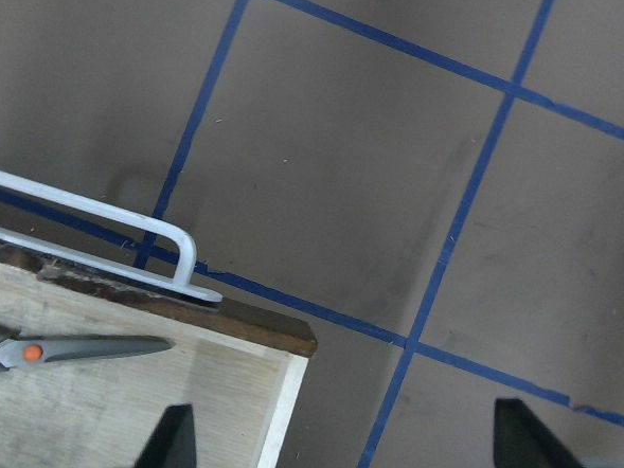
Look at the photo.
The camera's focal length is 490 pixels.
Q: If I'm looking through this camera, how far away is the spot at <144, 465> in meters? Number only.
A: 0.112
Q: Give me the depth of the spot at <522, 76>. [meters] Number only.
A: 0.424
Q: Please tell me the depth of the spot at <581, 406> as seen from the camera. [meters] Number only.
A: 0.442
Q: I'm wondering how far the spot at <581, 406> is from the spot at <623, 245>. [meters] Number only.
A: 0.148
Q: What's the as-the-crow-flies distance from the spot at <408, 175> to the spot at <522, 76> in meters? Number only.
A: 0.129
